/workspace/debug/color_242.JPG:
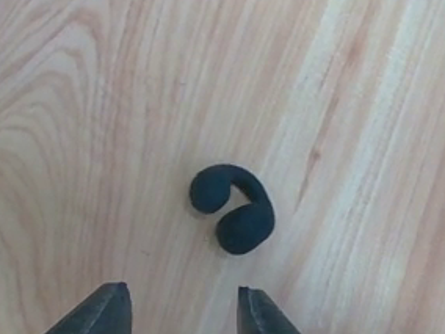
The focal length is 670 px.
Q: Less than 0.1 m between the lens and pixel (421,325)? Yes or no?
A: no
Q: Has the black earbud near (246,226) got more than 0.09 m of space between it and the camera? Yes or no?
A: yes
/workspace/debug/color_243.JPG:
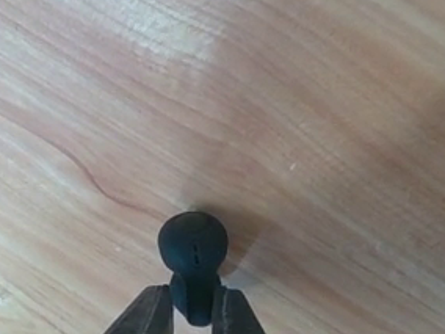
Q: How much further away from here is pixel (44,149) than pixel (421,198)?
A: 0.029 m
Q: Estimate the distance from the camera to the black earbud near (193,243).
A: 0.154 m
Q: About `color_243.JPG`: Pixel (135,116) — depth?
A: 0.151 m
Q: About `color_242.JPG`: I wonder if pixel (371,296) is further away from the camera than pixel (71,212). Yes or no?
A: yes
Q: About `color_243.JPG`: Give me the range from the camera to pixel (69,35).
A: 0.147 m
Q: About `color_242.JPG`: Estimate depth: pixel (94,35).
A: 0.188 m
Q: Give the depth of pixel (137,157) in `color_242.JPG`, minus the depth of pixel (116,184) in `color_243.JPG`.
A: 0.029 m
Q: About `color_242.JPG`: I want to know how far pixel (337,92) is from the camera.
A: 0.224 m
